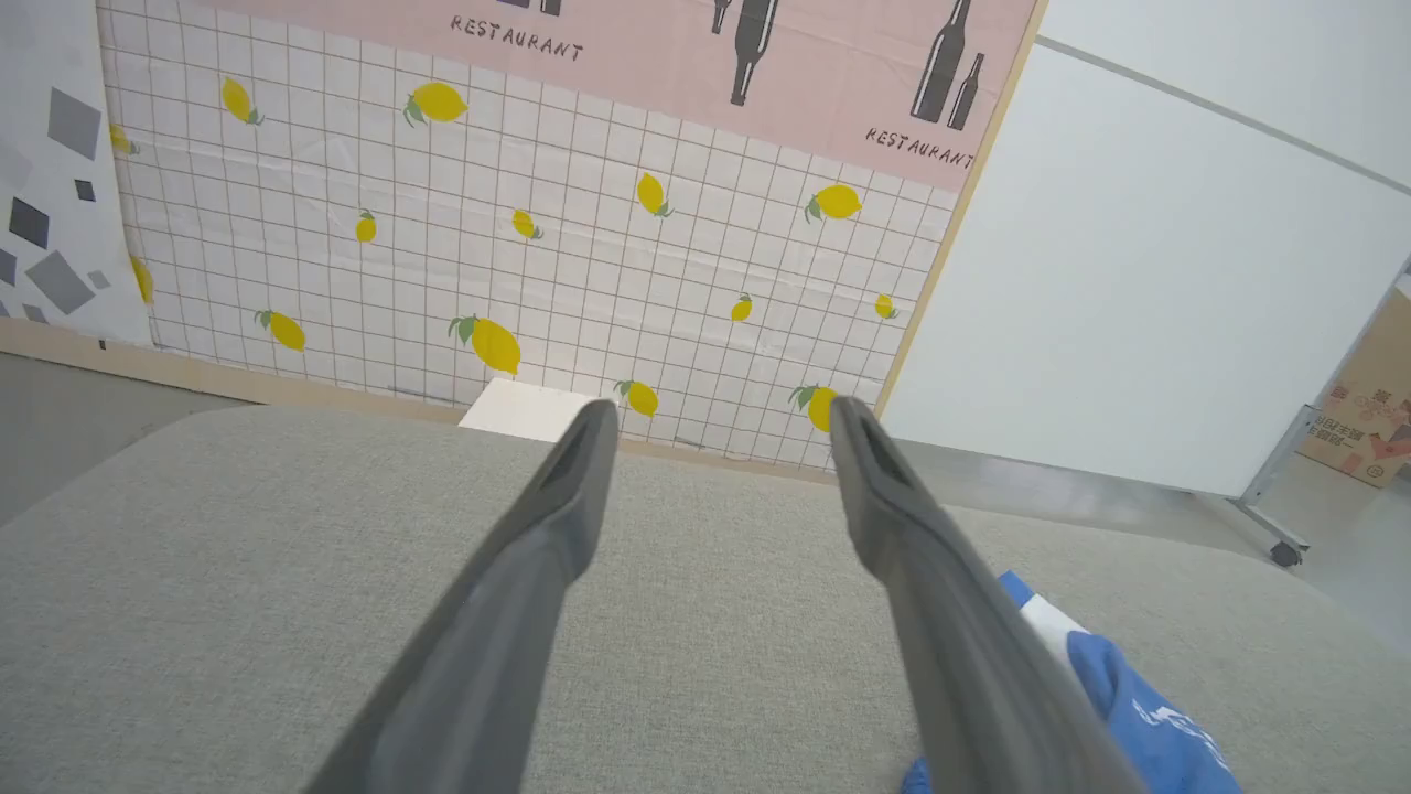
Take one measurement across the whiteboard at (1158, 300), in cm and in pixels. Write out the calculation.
Real size: about 76.8 cm
Edge pixels: (1089, 470), (1233, 122)
Apparent size = sqrt((1233 - 1089)^2 + (470 - 122)^2) = 377 px
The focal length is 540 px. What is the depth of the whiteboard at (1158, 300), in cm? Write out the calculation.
Depth = focal length * real size / apparent size = 540 * 76.8 / 377 = 110.0 cm
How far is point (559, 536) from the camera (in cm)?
7.9
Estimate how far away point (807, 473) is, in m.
1.02
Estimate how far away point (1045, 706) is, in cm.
5.2
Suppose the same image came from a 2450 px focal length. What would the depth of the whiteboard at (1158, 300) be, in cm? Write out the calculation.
Depth = focal length * real size / apparent size = 2450 * 76.8 / 377 = 499.1 cm
